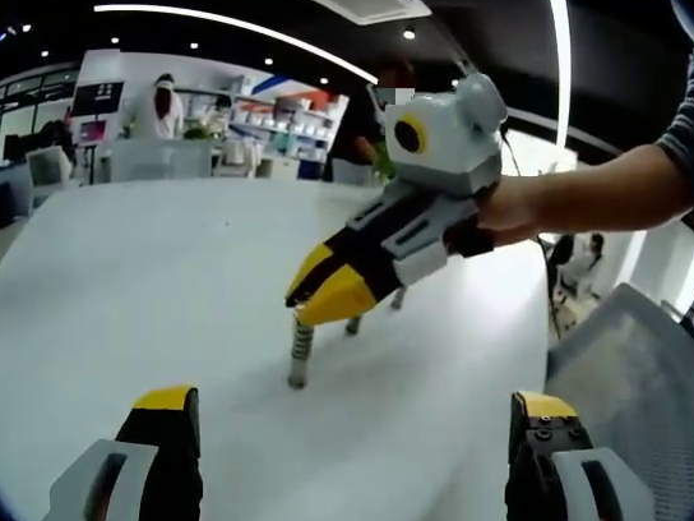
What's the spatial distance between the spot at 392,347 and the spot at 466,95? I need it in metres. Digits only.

0.242

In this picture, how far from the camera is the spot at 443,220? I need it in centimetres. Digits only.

15.6

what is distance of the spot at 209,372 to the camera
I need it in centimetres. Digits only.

18.6

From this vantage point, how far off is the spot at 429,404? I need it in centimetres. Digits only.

20.5

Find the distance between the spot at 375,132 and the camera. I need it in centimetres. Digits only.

136.7

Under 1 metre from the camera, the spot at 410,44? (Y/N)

N

